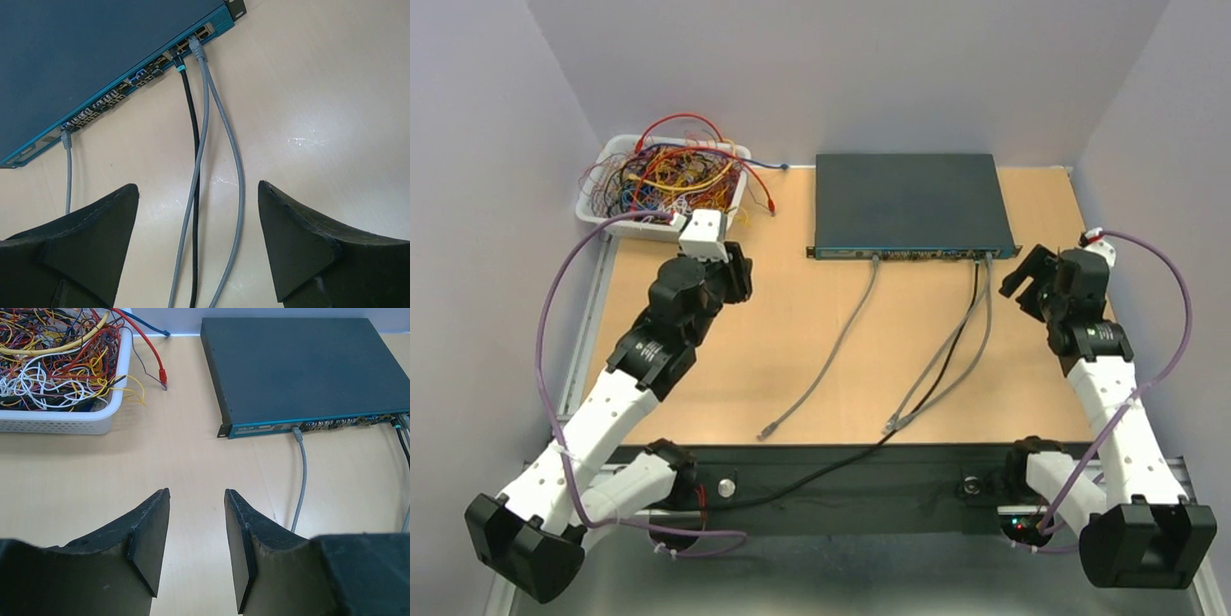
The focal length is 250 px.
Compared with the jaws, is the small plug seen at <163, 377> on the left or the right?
Left
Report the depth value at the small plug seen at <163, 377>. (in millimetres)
Roughly 483 millimetres
